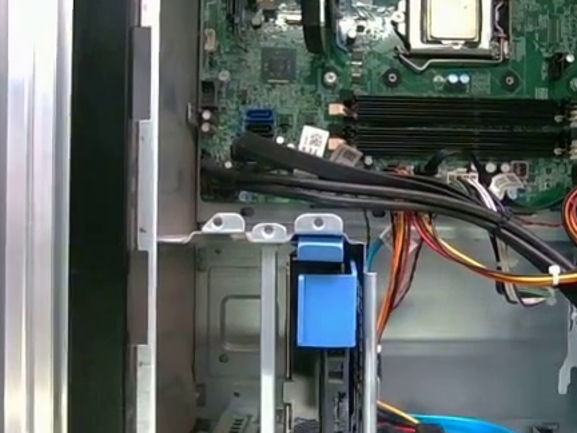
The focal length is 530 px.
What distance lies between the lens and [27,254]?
0.363m

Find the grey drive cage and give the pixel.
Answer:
(253,342)

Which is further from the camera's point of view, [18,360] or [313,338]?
[18,360]

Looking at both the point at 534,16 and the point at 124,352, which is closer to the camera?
the point at 124,352

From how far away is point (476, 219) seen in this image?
0.265m

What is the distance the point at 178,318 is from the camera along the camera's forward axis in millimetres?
306

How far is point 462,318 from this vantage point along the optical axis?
0.338 meters

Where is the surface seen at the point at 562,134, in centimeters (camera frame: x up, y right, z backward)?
(5.1, 16.9, -31.0)

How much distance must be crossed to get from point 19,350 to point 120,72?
25.8 cm

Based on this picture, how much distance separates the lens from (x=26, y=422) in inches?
14.21

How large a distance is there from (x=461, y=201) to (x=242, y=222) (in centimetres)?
12.8

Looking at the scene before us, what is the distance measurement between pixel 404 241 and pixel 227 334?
0.454ft

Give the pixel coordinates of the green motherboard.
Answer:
(448, 38)

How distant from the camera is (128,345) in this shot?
7.12 inches

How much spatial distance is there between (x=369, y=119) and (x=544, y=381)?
0.208 metres

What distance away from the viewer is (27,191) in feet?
1.192

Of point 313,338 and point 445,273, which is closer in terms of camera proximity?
point 313,338

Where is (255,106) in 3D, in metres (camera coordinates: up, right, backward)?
(0.069, -0.020, -0.335)

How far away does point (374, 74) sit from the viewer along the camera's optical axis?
331 millimetres

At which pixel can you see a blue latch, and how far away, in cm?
(325, 297), 18.9 cm
